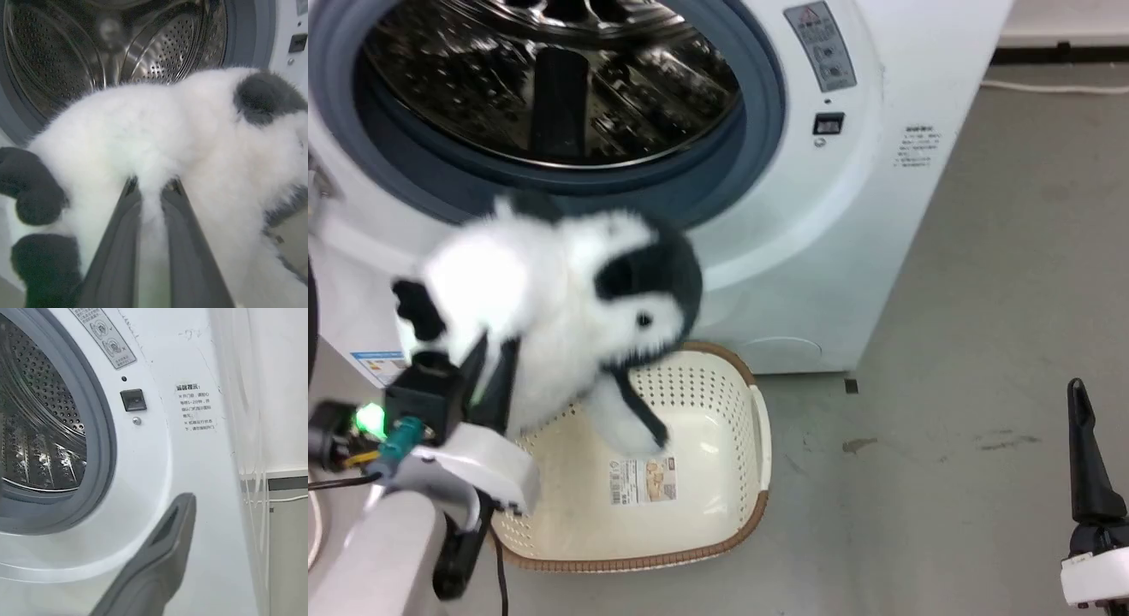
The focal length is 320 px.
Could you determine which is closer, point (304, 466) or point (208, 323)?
point (208, 323)

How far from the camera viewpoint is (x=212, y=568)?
411mm

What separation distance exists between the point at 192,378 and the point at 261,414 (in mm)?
592

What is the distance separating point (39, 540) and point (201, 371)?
1.152 feet

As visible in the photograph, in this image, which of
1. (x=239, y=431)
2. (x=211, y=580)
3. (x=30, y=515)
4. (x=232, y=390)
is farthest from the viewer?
(x=30, y=515)

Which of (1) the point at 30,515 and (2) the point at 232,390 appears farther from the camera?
(1) the point at 30,515

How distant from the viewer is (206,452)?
1.082ft

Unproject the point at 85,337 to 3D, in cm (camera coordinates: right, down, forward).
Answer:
(-6.1, -11.7, 33.7)

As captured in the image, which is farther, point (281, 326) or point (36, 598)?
point (281, 326)

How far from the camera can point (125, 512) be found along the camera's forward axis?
1.421 feet

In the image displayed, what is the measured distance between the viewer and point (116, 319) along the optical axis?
31.6cm

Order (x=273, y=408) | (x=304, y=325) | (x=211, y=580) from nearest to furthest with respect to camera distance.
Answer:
(x=211, y=580), (x=304, y=325), (x=273, y=408)

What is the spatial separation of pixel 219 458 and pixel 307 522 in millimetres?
572

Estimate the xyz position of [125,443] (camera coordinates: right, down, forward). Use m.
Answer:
(-0.029, -0.020, 0.381)

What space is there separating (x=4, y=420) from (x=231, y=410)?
428 mm

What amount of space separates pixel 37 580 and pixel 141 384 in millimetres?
354

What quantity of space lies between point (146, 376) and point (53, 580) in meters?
0.348

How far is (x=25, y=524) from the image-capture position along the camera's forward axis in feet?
1.646

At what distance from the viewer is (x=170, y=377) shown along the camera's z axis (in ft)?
1.001

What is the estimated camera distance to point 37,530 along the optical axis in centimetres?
49.8

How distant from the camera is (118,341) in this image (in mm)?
327

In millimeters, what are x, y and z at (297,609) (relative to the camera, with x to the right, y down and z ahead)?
(277, 297, 571)

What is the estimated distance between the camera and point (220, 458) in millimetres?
328
